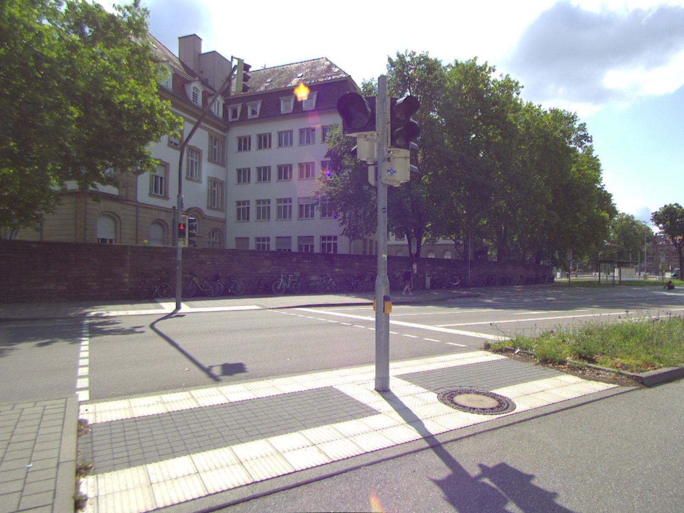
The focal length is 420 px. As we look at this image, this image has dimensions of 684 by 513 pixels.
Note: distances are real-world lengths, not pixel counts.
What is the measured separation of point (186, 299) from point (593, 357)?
50.3 feet

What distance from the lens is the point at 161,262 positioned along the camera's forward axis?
1901cm

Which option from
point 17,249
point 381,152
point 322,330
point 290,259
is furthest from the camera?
point 290,259

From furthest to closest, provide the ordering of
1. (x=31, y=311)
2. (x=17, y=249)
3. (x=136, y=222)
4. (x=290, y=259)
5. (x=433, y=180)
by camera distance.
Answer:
1. (x=136, y=222)
2. (x=433, y=180)
3. (x=290, y=259)
4. (x=17, y=249)
5. (x=31, y=311)

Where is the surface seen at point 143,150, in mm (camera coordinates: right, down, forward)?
(-7481, -3842, 15866)

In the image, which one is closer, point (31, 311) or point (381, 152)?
point (381, 152)

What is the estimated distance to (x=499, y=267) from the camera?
4084 centimetres

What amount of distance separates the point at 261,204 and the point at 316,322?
35528mm

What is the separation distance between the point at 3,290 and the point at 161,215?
64.5ft

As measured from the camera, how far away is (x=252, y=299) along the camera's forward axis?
706 inches

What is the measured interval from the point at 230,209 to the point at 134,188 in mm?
10850

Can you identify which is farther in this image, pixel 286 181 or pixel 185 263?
pixel 286 181

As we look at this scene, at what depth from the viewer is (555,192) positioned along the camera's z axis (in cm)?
3580

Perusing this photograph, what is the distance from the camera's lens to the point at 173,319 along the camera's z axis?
38.0 feet

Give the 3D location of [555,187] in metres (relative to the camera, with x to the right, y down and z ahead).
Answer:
(17.65, -5.45, 34.85)

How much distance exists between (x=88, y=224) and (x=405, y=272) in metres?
21.5

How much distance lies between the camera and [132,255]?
60.0 ft

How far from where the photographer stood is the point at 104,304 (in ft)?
50.2

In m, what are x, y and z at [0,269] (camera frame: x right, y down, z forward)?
(-12.63, 0.46, 15.54)

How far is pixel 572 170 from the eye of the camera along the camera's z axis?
3283cm

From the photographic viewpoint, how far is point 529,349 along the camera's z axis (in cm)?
639

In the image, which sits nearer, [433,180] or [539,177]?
[433,180]

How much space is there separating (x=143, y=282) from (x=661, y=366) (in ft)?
58.5
